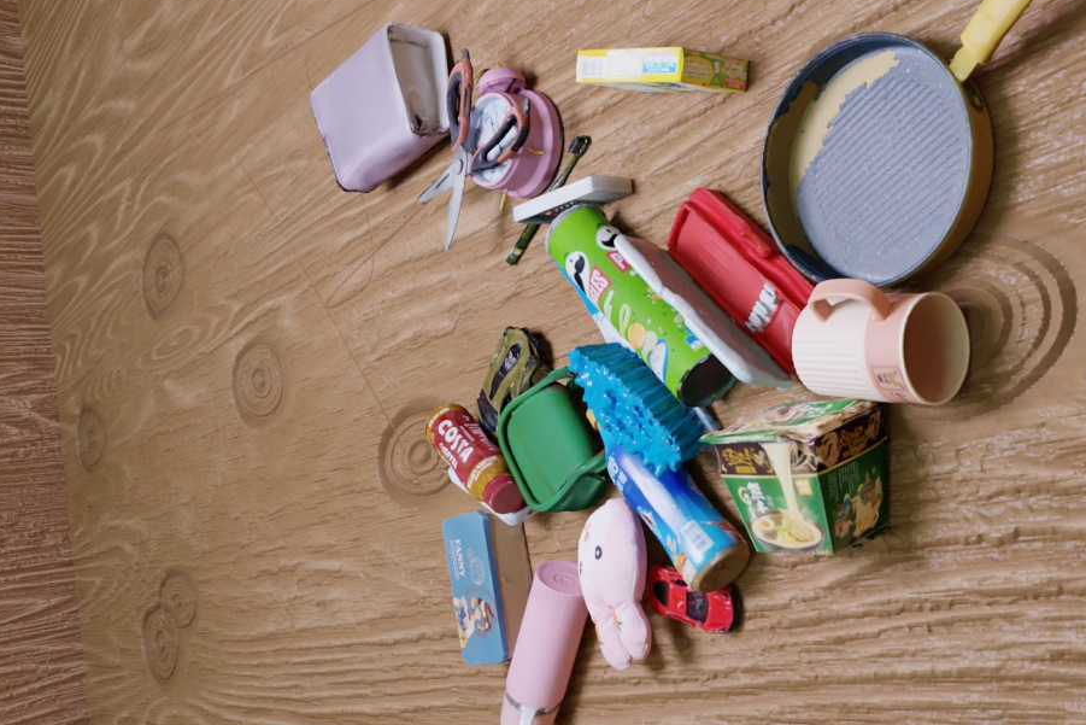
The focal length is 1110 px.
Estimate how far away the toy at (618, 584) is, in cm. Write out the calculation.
Opposite edges: (610, 497), (618, 670)
Real size parallel to the image plane ≈ 16.9 cm
Size in the image = √((618 - 610)² + (670 - 497)²) = 173 px
Distance from the camera = focal length × real size / size in the image = 1110 × 16.9 / 173 = 108.4 cm
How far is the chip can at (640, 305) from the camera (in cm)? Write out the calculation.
Opposite edges: (556, 216), (707, 407)
Real size parallel to the image plane ≈ 23.0 cm
Size in the image = √((707 - 556)² + (407 - 216)²) = 243 px
Distance from the camera = focal length × real size / size in the image = 1110 × 23.0 / 243 = 105.1 cm
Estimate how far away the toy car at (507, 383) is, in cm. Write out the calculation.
Opposite edges: (541, 338), (479, 418)
Real size parallel to the image plane ≈ 11.4 cm
Size in the image = √((541 - 479)² + (418 - 338)²) = 101 px
Distance from the camera = focal length × real size / size in the image = 1110 × 11.4 / 101 = 125.3 cm
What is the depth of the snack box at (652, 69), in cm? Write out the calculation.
Opposite edges: (575, 66), (748, 70)
Real size parallel to the image plane ≈ 15.6 cm
Size in the image = √((748 - 575)² + (70 - 66)²) = 173 px
Distance from the camera = focal length × real size / size in the image = 1110 × 15.6 / 173 = 100.1 cm
